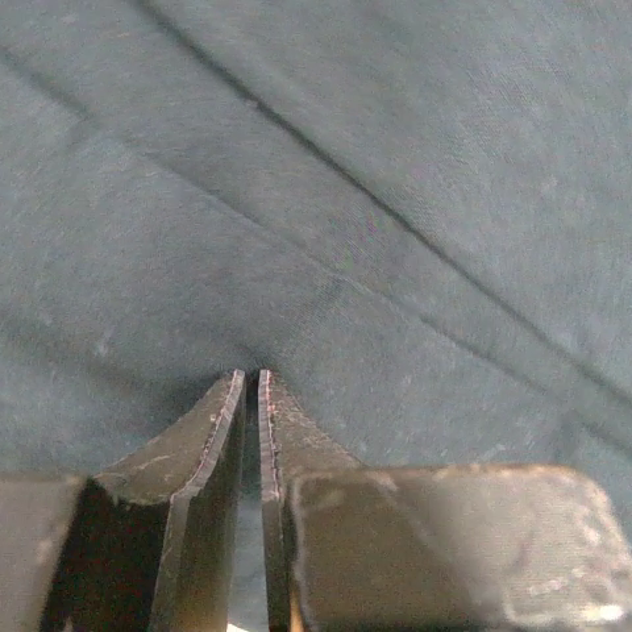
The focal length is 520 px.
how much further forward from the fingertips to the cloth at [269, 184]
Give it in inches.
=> 1.3 in
